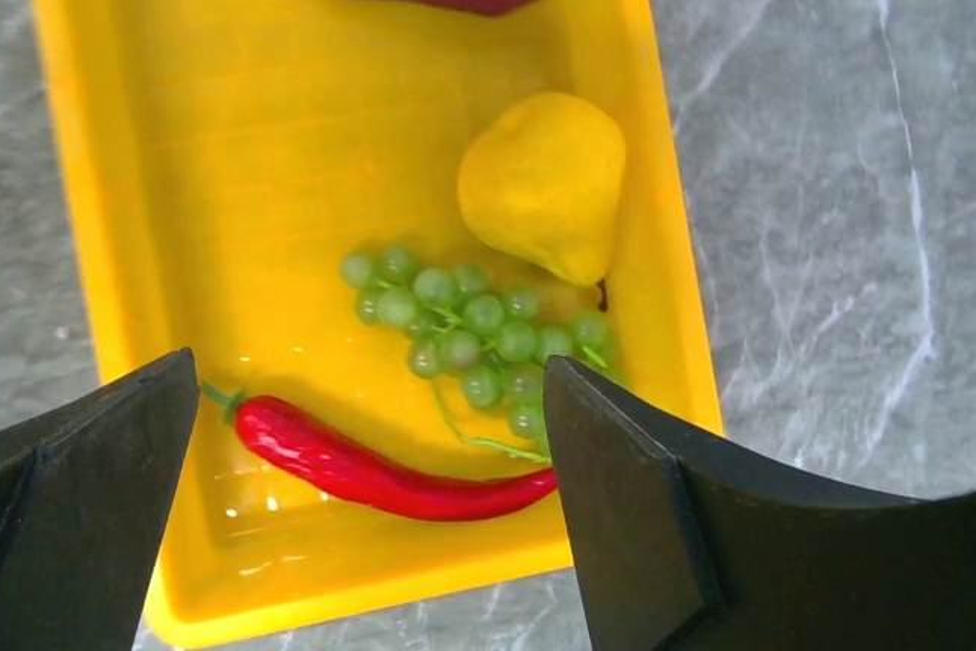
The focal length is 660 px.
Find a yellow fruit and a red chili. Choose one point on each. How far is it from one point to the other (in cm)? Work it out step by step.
Yellow fruit: pixel (541, 166), depth ~ 26.7 cm
Red chili: pixel (283, 435), depth ~ 29.2 cm
Gap across the image ~ 15.9 cm
Depth gap = 29.2 - 26.7 = 2.5 cm
Straight-line distance = sqrt(gap across the image**2 + depth gap**2) = sqrt(15.9**2 + 2.5**2) = 16.1 cm
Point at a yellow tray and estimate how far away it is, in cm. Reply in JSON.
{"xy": [269, 106], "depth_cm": 31.9}
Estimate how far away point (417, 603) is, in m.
0.329
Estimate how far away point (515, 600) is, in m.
0.333
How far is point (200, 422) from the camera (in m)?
0.310
